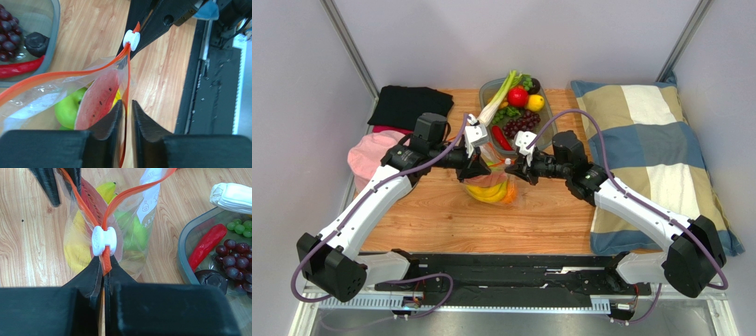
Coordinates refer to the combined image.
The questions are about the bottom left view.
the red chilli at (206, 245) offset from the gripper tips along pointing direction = 5.5 inches.
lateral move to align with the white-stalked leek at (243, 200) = 9.3 inches to the right.
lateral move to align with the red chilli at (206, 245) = 8.5 inches to the right.
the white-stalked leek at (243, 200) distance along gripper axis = 6.0 inches.
